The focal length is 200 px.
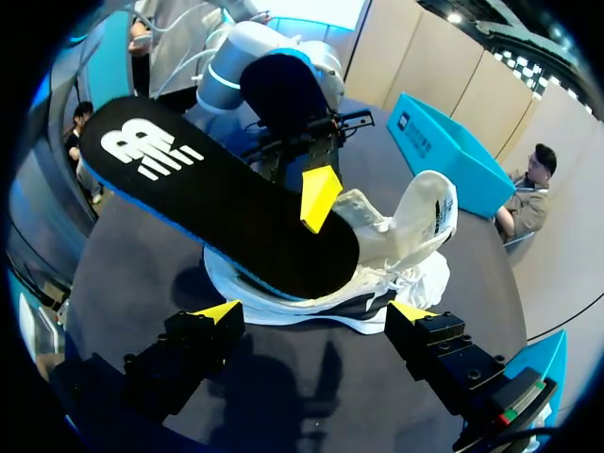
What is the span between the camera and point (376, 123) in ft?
1.909

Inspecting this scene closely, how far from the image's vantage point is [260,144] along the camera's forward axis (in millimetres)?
177

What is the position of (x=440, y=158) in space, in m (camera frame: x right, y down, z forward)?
(0.263, -0.156, 0.337)

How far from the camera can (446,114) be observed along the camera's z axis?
1676 mm

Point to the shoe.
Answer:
(387, 260)

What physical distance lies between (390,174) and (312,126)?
1.011 ft

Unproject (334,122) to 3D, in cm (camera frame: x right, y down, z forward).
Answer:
(1.7, -9.4, 15.2)

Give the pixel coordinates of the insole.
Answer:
(218, 209)

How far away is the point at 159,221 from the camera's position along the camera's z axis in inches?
8.93

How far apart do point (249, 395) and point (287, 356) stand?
63 millimetres

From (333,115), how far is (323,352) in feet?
0.779

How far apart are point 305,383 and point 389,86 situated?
2.363m

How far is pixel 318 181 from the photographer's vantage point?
0.124 m

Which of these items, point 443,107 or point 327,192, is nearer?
point 327,192

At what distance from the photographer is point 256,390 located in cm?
14.9

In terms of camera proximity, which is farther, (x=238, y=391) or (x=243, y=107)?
(x=243, y=107)

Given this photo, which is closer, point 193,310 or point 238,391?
point 238,391

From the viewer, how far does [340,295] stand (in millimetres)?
135

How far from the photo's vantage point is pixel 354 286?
0.135 metres
